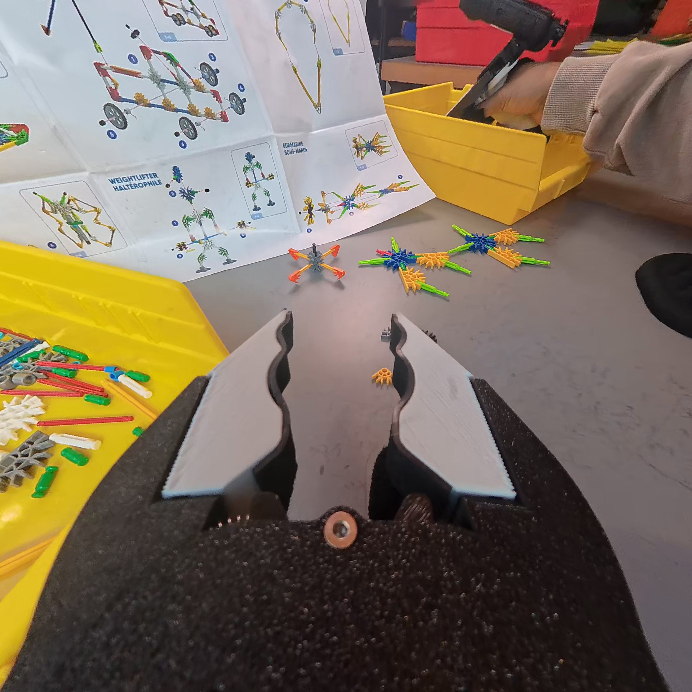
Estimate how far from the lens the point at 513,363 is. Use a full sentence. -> The point at 513,363 has a depth from the camera of 239 millimeters.
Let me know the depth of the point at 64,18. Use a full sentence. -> The distance between the lens and the point at 64,18 is 225 millimeters.
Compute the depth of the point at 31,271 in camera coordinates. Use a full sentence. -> The point at 31,271 has a depth from the camera of 187 millimeters.
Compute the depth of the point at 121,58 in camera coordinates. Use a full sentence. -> The point at 121,58 lies at roughly 248 millimeters from the camera.
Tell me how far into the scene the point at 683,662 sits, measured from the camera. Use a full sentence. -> Relative to the camera, the point at 683,662 sits at a depth of 128 millimeters.
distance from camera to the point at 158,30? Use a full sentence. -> The camera sees the point at 158,30 at a depth of 257 millimeters.
